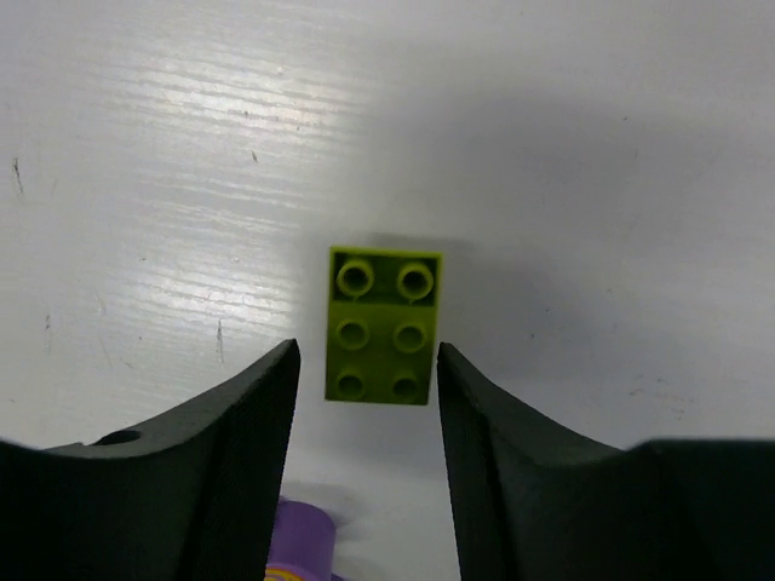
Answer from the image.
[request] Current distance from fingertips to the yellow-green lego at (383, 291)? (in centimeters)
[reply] The yellow-green lego at (383, 291) is 2.6 centimetres away.
